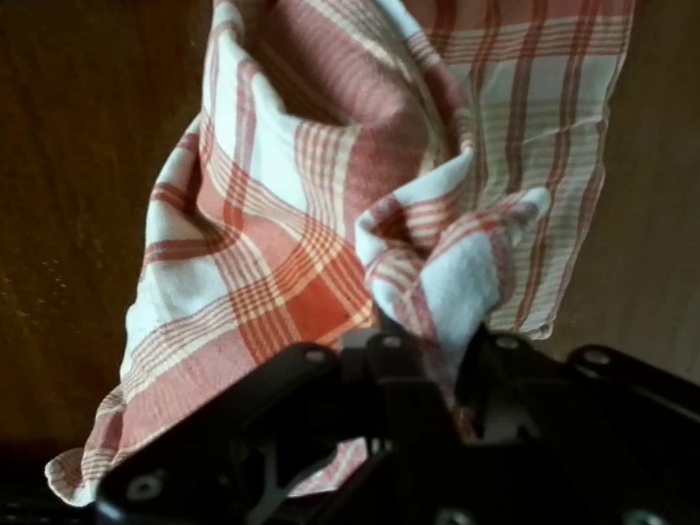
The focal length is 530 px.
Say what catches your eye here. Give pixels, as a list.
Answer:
- towel (257, 240)

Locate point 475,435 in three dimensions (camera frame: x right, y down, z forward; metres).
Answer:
(0.030, 0.042, 0.132)

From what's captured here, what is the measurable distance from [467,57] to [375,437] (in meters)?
0.228

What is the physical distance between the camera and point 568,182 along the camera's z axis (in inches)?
12.94

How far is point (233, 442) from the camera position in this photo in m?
0.091

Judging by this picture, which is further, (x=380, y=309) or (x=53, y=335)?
(x=53, y=335)

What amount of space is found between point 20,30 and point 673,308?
0.509 metres

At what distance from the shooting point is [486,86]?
290mm

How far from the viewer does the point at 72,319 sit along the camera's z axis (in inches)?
11.97

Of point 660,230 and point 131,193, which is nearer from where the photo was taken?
point 131,193

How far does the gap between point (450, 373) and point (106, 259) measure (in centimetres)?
22.8

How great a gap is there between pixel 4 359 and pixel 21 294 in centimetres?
4.5

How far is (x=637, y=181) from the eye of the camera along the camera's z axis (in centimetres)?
39.7

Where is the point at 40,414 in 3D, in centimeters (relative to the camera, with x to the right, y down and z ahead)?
(-19.4, 9.5, 32.4)

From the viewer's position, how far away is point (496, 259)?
138 mm

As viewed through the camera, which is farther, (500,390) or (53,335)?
(53,335)

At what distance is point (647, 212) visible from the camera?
41.5 centimetres

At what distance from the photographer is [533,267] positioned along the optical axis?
0.354m
